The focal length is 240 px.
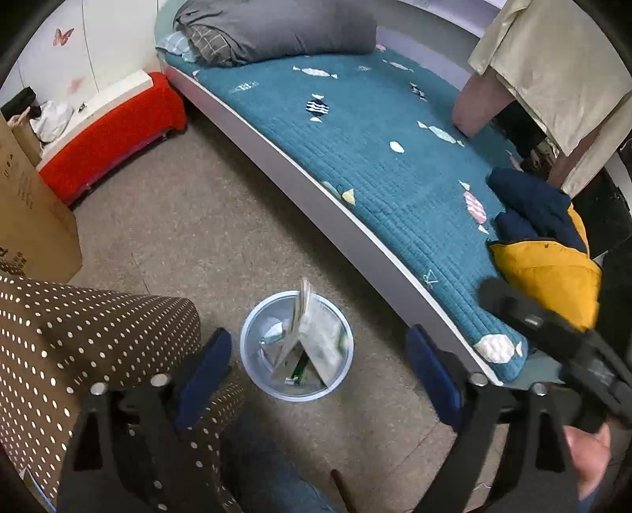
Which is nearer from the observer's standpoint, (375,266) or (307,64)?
(375,266)

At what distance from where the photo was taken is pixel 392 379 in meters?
0.76

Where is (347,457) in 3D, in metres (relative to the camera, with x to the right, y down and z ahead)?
(0.102, 0.665, 0.629)

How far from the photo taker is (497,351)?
36.2 centimetres

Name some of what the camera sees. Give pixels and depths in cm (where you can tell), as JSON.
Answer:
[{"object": "pale blue bin", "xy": [253, 336]}, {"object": "teal cover", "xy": [375, 158], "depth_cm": 51.6}]

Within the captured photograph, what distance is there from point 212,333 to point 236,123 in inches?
25.83

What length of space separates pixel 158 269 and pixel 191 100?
71.4cm

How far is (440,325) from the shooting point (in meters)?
0.44

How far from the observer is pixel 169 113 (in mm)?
844

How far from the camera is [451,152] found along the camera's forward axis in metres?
0.60

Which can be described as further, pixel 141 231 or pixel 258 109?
pixel 141 231

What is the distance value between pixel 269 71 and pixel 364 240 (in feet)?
2.31

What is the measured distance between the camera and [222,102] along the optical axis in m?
0.58

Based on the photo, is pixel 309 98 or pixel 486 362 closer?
pixel 486 362

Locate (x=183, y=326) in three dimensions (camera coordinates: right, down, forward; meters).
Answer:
(-0.170, 0.080, 0.267)

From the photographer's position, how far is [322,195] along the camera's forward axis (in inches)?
19.78

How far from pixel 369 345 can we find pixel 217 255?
24.35 inches

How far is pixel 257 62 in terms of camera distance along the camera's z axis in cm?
67.0
